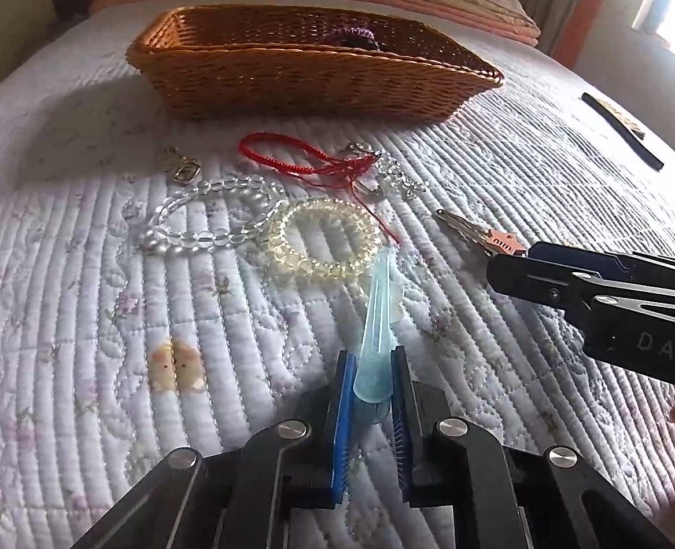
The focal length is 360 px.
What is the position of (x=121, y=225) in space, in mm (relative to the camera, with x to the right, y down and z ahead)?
(-111, -24, 157)

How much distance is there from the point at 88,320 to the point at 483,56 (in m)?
0.800

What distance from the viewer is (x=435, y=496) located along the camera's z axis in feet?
0.199

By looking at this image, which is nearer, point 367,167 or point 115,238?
point 115,238

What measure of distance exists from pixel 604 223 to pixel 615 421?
190mm

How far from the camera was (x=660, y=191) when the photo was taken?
14.16 inches

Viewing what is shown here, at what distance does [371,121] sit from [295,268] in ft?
0.540

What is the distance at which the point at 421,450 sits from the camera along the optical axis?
6.9 cm

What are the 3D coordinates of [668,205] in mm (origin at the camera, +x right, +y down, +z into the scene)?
(469, -101, 336)

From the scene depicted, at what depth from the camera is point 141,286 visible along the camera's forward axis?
0.450ft

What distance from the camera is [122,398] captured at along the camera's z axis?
106 mm

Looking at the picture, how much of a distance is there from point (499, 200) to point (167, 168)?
215 millimetres

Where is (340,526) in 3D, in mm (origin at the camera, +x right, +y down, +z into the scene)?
(-1, 80, 93)

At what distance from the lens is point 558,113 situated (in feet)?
1.439

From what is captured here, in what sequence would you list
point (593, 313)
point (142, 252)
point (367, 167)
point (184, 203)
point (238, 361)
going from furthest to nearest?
point (367, 167) → point (184, 203) → point (142, 252) → point (238, 361) → point (593, 313)

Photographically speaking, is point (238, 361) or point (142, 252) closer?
point (238, 361)

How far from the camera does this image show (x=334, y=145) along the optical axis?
0.748ft

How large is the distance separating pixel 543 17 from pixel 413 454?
2.519 meters

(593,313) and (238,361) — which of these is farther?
(238,361)

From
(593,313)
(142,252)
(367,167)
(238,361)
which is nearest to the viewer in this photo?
(593,313)

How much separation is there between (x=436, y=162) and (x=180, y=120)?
0.627ft

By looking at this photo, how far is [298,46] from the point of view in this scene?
18.5 cm

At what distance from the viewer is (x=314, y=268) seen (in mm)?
160
